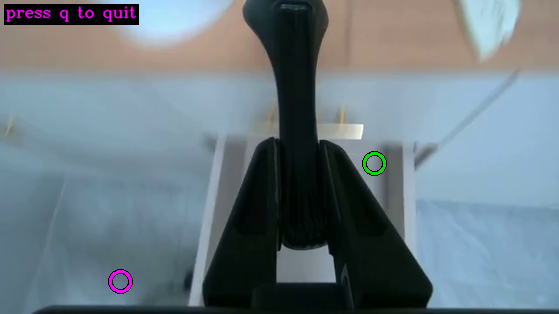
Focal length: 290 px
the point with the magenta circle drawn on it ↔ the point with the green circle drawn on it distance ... 1049 millimeters
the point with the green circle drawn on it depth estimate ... 505 millimeters
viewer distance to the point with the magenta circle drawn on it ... 1062 millimeters
